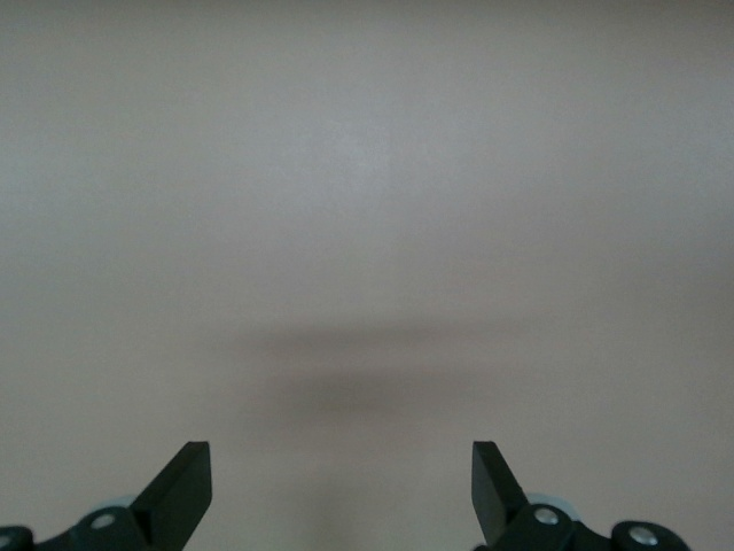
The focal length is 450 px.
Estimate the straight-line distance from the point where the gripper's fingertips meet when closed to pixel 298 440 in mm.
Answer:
505

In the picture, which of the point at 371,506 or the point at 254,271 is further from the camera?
the point at 371,506

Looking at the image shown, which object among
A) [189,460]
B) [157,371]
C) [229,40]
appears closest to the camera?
[189,460]

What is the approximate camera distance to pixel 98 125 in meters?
0.580

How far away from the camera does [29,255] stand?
23.65 inches

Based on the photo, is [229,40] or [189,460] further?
[229,40]

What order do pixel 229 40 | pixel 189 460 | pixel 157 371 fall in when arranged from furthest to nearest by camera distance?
pixel 157 371 → pixel 229 40 → pixel 189 460

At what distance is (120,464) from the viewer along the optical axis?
0.637m

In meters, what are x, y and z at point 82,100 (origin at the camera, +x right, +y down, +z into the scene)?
(-0.378, -0.236, 0.576)

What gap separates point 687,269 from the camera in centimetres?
60.3

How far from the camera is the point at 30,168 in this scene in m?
0.587

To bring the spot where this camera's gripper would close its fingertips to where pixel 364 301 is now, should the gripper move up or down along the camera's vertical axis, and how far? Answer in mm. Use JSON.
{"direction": "up", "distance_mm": 34}

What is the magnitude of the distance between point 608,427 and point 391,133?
51.2 cm

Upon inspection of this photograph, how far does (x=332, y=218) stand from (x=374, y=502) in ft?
1.352

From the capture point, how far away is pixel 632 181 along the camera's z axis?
58.9 cm

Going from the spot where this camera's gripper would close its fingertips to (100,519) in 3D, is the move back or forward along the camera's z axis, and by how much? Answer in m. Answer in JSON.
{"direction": "back", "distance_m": 0.060}

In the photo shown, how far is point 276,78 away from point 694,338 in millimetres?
669

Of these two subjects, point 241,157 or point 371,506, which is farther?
point 371,506

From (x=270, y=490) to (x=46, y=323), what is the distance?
0.393 meters

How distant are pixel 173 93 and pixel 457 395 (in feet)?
1.825

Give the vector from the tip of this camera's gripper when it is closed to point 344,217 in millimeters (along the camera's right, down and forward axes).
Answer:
(-24, -146, 431)

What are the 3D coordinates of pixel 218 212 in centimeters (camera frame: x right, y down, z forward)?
(-20.4, -9.1, 59.5)

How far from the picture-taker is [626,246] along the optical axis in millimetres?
599

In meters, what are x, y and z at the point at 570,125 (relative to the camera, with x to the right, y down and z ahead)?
(0.263, -0.203, 0.581)

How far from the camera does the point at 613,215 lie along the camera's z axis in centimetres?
59.5

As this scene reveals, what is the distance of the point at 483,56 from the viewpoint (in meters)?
0.570

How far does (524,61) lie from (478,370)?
41.4 centimetres
